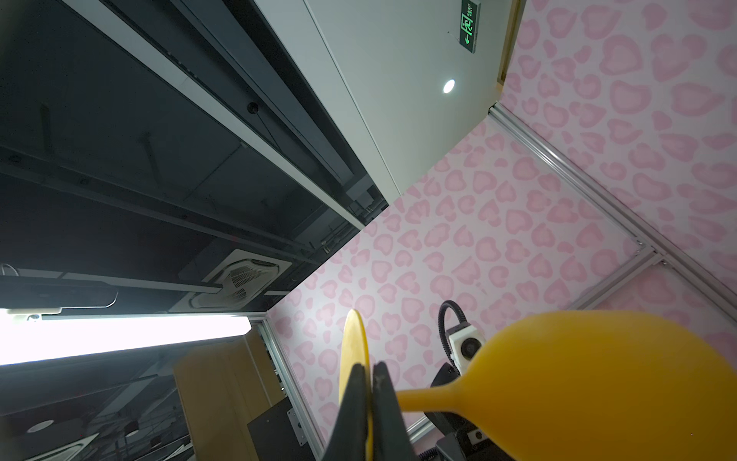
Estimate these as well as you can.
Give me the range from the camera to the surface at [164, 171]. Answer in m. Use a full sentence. From the lens, the surface at [164, 171] is about 2.28 m away.
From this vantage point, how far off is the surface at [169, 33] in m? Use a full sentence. In this image, the depth of the surface at [169, 33] is roughly 1.62 m.
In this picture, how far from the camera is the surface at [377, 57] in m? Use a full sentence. In this image, the depth of the surface at [377, 57] is roughly 1.78 m.
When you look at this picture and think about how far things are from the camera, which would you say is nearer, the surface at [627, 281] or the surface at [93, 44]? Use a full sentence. Of the two, the surface at [627, 281] and the surface at [93, 44], the one nearest the camera is the surface at [627, 281].
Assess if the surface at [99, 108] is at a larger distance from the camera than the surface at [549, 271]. Yep
